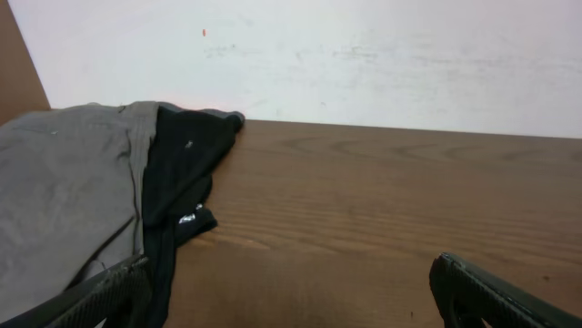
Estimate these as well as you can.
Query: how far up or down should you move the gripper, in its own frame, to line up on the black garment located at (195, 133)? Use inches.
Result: 3.8 inches down
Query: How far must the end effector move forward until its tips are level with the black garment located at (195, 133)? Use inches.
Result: ~15.4 inches
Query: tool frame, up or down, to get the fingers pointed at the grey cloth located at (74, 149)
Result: Down
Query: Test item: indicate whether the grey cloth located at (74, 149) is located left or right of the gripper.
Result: Left
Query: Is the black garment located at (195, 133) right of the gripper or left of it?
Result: Left
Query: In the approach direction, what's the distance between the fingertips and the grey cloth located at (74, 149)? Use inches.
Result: ~11.1 inches
